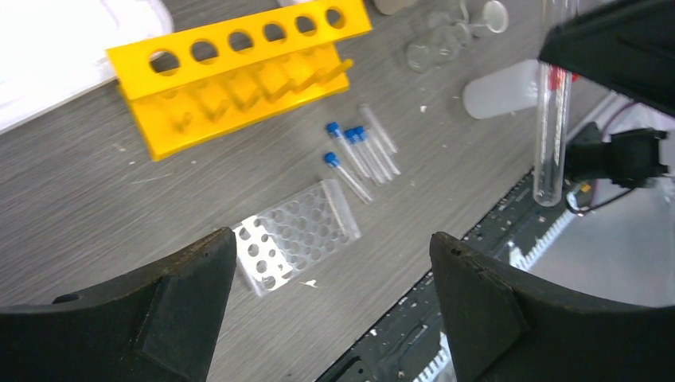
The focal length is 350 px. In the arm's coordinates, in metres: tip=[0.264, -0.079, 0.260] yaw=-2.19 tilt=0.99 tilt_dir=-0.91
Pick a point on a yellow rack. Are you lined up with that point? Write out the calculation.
Yellow rack: pixel (195, 101)
Spot straight below the gripper: (243, 221)
Gap right in the image ≈ -0.051 m
Gap up in the image ≈ 0.120 m
Image right, in the arm's axes = (cos(yaw), sin(yaw)) = (cos(-2.19), sin(-2.19)) = (-0.580, -0.814)
Image up, in the arm's axes = (-sin(yaw), cos(yaw)) = (0.814, -0.580)
Move = gap right × image right + gap up × image up = -0.051 × (-0.580, -0.814) + 0.120 × (0.814, -0.580) = (0.127, -0.028) m
Target = tip + move = (0.264, -0.079) + (0.127, -0.028) = (0.391, -0.107) m
Distance to move = √(0.127² + (-0.028)²) = 0.130 m
Lined up (within 0.02 m)? 0.130 ≥ 0.02, so no
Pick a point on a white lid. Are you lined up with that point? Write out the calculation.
White lid: pixel (60, 33)
Spot straight below the gripper: (243, 221)
Gap right in the image ≈ -0.164 m
Gap up in the image ≈ 0.168 m
Image right, in the arm's axes = (cos(yaw), sin(yaw)) = (cos(-2.19), sin(-2.19)) = (-0.580, -0.814)
Image up, in the arm's axes = (-sin(yaw), cos(yaw)) = (0.814, -0.580)
Move = gap right × image right + gap up × image up = -0.164 × (-0.580, -0.814) + 0.168 × (0.814, -0.580) = (0.232, 0.036) m
Target = tip + move = (0.264, -0.079) + (0.232, 0.036) = (0.496, -0.043) m
Distance to move = √(0.232² + 0.036²) = 0.235 m
Lined up (within 0.02 m)? 0.235 ≥ 0.02, so no
